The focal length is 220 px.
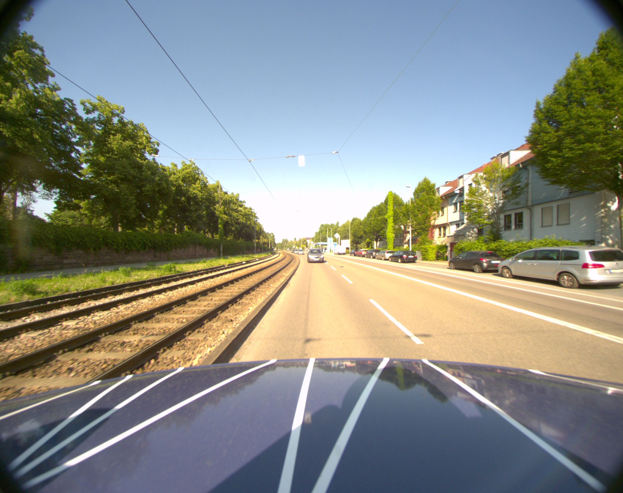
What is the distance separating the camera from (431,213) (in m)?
28.4

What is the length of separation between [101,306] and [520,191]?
25.5 m

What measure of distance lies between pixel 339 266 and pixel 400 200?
26219mm

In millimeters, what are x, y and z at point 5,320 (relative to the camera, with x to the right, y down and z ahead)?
(-6875, 1589, 4904)

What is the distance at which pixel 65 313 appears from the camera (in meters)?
5.90

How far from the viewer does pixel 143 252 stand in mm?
20360

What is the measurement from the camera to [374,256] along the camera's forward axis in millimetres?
36325

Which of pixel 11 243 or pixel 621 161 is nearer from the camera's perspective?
pixel 621 161

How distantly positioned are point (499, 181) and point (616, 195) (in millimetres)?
11095

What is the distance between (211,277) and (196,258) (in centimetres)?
1916

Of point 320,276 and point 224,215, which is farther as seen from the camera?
point 224,215

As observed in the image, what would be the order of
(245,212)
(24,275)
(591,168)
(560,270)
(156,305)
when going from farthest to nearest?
(245,212)
(24,275)
(591,168)
(560,270)
(156,305)

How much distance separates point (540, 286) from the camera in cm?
1063

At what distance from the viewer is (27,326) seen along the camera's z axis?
4976 millimetres

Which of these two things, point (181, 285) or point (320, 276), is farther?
point (320, 276)

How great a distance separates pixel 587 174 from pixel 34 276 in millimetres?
28776

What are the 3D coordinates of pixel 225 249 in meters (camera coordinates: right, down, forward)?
(-16.01, 0.10, 40.08)

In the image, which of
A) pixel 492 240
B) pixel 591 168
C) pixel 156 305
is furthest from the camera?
pixel 492 240

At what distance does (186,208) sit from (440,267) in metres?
36.3

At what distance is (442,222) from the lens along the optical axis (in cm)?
3141

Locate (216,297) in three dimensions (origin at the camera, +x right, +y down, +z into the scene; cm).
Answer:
(-345, 174, 785)

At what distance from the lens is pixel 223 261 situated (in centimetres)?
2406

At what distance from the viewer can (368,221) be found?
4748 centimetres
